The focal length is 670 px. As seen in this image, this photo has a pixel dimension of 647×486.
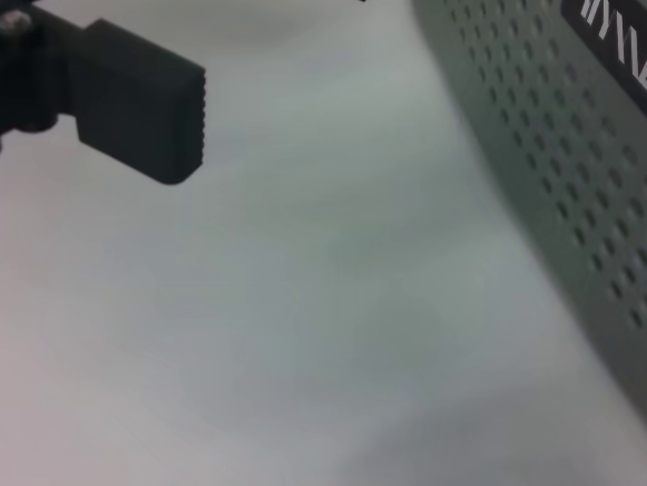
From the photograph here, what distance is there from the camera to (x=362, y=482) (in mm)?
215

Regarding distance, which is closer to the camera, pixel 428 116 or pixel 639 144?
pixel 639 144

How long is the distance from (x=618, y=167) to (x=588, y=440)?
9.3cm

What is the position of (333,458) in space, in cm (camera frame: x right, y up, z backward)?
(0.3, -7.0, -21.9)

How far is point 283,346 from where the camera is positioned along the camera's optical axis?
23.8 cm

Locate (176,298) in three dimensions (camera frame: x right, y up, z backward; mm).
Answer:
(-54, -20, -249)

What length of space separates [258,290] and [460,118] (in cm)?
11.0

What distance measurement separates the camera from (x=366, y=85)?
0.299m

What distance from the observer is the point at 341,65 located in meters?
0.306

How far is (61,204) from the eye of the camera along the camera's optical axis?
271 millimetres

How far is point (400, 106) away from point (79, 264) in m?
0.147

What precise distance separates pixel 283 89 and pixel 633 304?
0.557ft

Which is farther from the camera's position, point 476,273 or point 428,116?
point 428,116

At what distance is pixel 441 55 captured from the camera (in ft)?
0.903

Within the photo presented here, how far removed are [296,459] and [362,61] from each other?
177 millimetres

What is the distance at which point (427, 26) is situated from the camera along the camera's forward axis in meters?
0.283

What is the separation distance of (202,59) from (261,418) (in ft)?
0.552

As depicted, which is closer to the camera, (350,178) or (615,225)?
(615,225)

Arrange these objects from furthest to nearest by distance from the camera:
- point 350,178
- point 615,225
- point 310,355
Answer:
point 350,178, point 310,355, point 615,225

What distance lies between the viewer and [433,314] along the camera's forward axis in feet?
0.798

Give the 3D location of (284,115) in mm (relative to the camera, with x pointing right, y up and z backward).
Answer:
(-17, 55, -292)

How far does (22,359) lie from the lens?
0.239 metres

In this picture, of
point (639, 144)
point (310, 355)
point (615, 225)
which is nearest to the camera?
point (639, 144)
